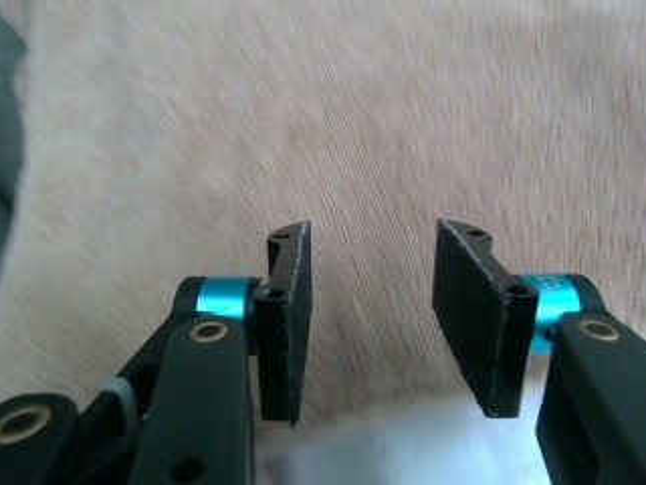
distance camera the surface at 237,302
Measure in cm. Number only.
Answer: 8.0
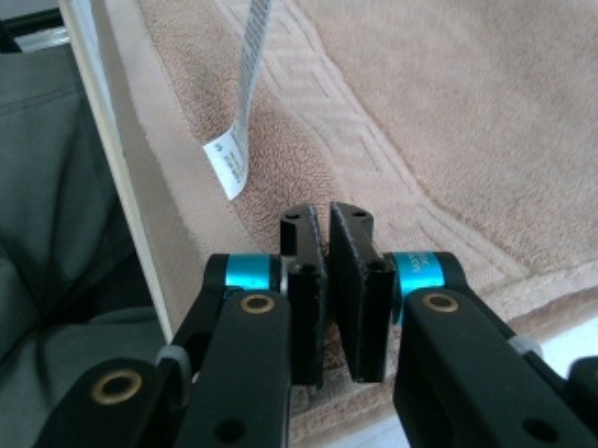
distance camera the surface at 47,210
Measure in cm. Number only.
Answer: 28.8
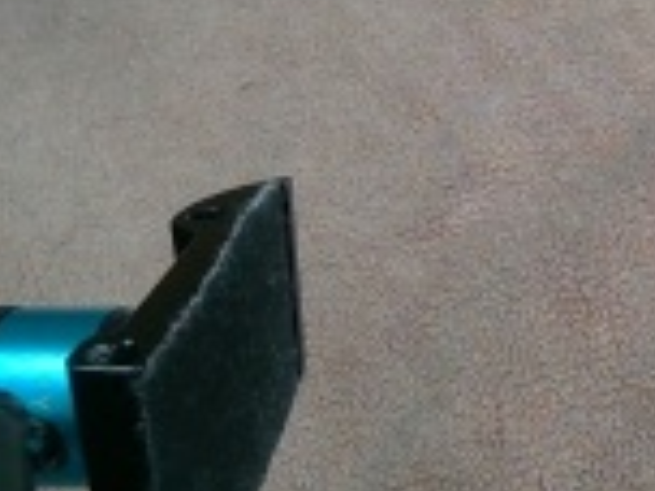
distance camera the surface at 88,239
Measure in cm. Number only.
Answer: 28.6
